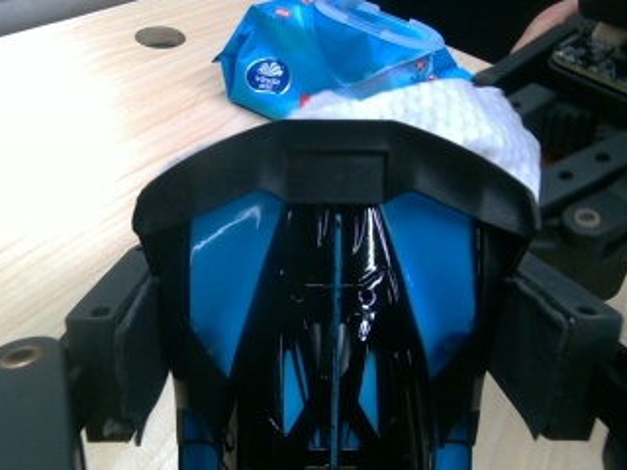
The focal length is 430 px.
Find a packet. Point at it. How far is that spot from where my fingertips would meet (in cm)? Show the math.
Where the fingertips would meet: pixel (316, 263), depth ≈ 11.4 cm
Packet: pixel (306, 46), depth ≈ 31.4 cm
Forward = object depth - fingertip depth = 31.4 - 11.4 = 20.0 cm
Right of the fingertips ≈ 1.0 cm
Down from the fingertips ≈ -14.8 cm
Distance = sqrt(forward^2 + right^2 + down^2) = sqrt(20.0^2 + 1.0^2 + (-14.8)^2) = 24.9 cm
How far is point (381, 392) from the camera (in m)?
0.07
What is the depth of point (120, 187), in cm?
27.8
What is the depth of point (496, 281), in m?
0.07
